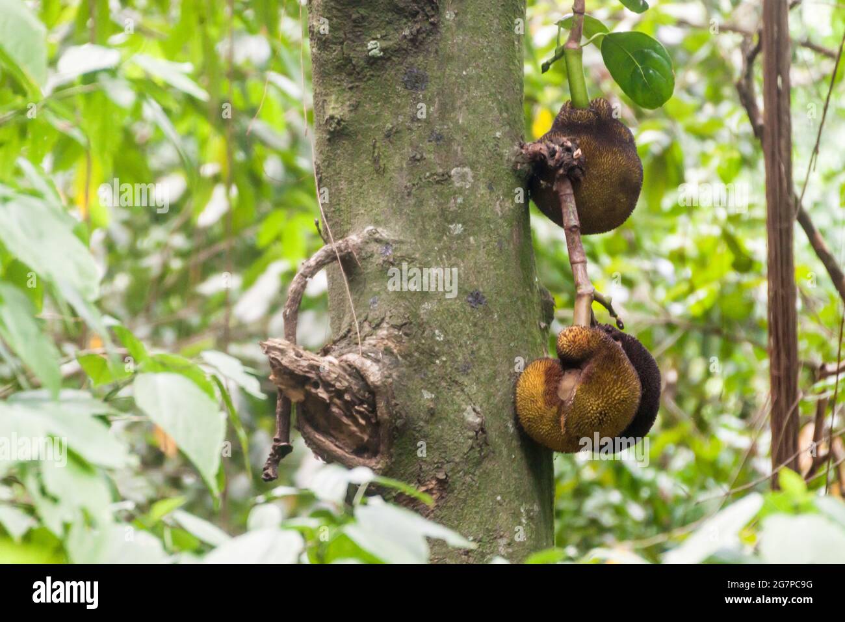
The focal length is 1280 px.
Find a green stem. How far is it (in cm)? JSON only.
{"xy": [576, 77], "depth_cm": 185.0}
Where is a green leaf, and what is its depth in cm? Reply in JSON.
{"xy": [397, 533], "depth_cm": 114.4}
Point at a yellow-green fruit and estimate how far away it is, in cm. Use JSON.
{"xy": [599, 165], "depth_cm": 179.9}
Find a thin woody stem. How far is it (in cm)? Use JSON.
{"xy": [574, 253], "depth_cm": 173.0}
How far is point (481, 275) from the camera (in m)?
1.676
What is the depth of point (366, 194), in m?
1.708
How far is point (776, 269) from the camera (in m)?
2.143
